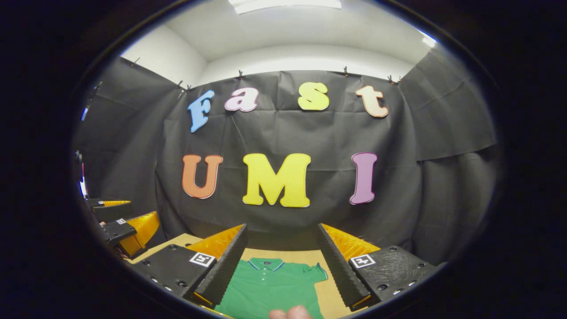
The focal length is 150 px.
what is distance of the spot at pixel (246, 106) to the camera
Answer in a sentence.

The depth is 59.0 cm.

What distance is there between the spot at pixel (374, 101) and the spot at pixel (246, 106)? Tell me briefly.

approx 60.4 cm

What distance is the spot at pixel (304, 173) from the camera at? Tell me briefly.

54.1 cm or so.

If I'm looking through this camera, how far away is the spot at pixel (234, 220)? Answer in a sentence.

I'd say 55.8 cm.

Estimate the distance between the camera and the spot at pixel (167, 166). Tell me briefly.

About 58.3 cm from the camera.

So is the spot at pixel (208, 156) further from the camera than 42 cm, would you say?

Yep.

How far into the scene is the spot at pixel (374, 101), counting from the camera? Tell me briefly.

About 51.0 cm from the camera.

How far is the spot at pixel (239, 183) from where the picture was taken? Answer in a sentence.

That's 57.0 cm.

